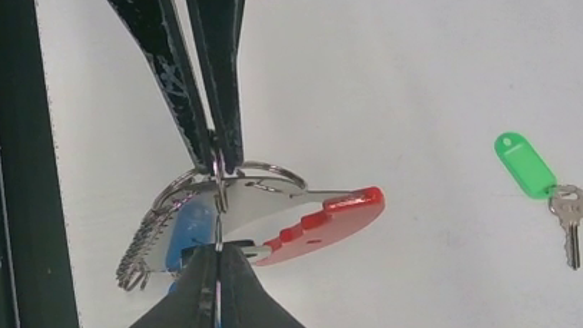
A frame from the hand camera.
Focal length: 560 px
Prompt: In a horizontally flipped print of this photo, which half, right or left, should you tell a friend to check for the green-tagged key at (516, 152)?
(A) right
(B) left
Response: (B)

Prompt: Want the thin silver key at (567, 201) closer to the image centre? Push it from which side, right or left?
(A) right
(B) left
Response: (A)

Prompt: For the shortest reach from an image edge to the thin silver key at (567, 201), should the arm enter from the left or right edge?
(A) left
(B) right
Response: (B)

